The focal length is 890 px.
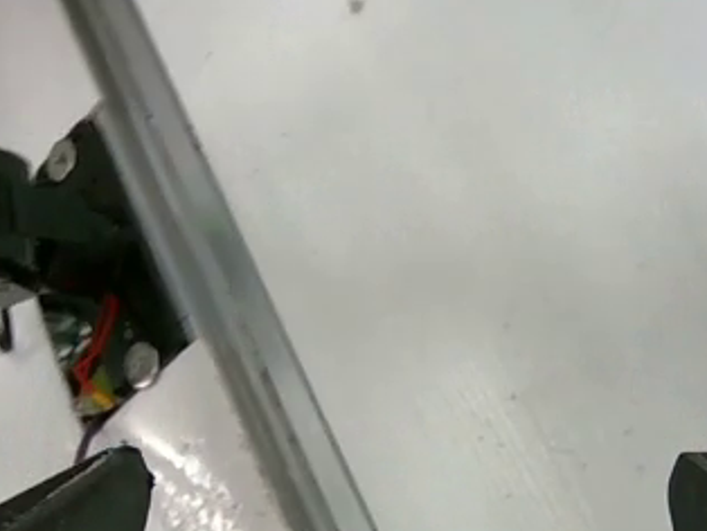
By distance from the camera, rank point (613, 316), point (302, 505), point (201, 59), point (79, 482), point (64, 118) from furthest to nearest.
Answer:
point (64, 118)
point (201, 59)
point (302, 505)
point (613, 316)
point (79, 482)

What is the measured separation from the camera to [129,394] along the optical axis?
0.593m

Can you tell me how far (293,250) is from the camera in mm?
529

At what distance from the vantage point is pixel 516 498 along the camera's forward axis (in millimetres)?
422

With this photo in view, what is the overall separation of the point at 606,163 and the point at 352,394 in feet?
0.602

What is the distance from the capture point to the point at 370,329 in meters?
0.488

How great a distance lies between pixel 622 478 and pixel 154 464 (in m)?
0.312

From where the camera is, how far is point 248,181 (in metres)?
0.559

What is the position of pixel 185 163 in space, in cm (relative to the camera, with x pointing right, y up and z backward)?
(-10.9, 6.6, -59.5)

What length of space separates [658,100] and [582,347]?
120 mm

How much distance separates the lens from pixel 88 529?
4.90 inches

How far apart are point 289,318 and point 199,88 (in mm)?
175

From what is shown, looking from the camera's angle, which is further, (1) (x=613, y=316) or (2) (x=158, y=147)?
(2) (x=158, y=147)

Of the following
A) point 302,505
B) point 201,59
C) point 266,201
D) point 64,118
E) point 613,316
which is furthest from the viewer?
point 64,118

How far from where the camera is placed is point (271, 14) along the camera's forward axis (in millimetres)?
566

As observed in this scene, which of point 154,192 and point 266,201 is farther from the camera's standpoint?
point 154,192

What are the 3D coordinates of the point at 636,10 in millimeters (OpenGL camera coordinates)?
(134, 121, -424)

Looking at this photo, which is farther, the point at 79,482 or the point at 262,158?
the point at 262,158

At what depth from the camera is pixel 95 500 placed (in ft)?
0.419

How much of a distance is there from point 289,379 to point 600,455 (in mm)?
193

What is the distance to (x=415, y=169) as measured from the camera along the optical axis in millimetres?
486

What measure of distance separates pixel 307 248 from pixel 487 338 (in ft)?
0.429

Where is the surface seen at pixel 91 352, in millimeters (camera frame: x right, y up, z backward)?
(-175, -59, -602)
